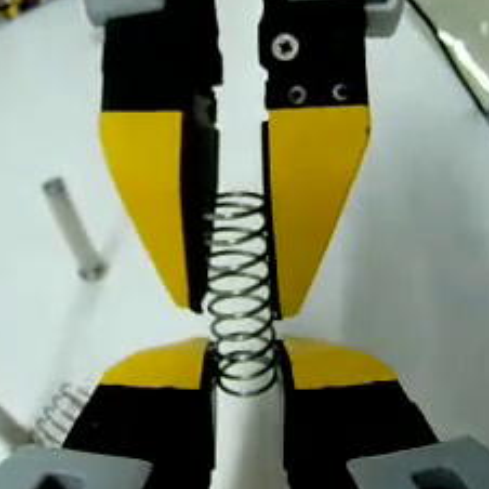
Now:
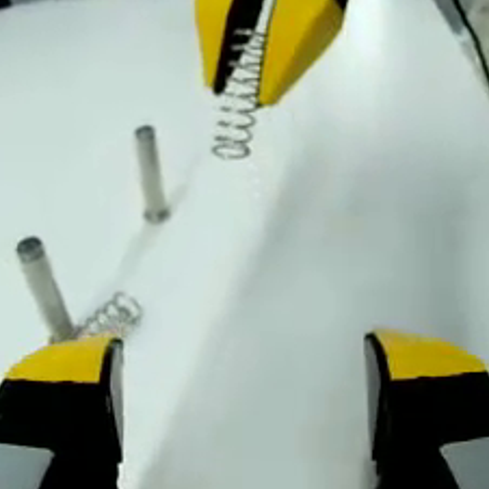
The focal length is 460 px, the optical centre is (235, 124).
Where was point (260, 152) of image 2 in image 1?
hidden
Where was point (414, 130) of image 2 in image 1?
hidden
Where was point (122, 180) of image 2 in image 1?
[52, 235]
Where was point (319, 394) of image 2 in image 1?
hidden
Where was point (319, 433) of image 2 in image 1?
out of view
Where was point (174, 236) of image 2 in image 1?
[116, 294]
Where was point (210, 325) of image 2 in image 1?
hidden
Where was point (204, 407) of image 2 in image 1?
out of view
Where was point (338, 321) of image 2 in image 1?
hidden
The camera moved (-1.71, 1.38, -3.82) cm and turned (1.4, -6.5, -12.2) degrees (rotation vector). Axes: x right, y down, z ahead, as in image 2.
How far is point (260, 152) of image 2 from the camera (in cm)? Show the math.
In image 1: hidden, so can't triangulate
Estimated depth ≈ 34.2 cm
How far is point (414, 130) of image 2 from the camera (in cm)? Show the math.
In image 1: hidden, so can't triangulate
Estimated depth ≈ 36.6 cm
